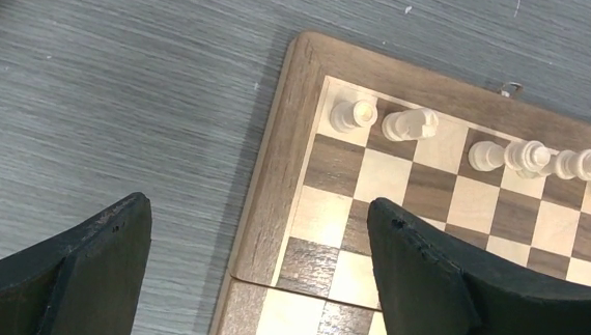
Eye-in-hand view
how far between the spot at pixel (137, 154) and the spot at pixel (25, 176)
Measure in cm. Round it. ~6 centimetres
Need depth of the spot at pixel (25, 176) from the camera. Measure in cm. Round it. ~24 centimetres
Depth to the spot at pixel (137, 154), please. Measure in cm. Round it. ~25 centimetres
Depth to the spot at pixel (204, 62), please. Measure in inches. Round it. ~10 inches
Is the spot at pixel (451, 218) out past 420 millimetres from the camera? no
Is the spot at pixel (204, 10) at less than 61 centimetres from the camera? yes
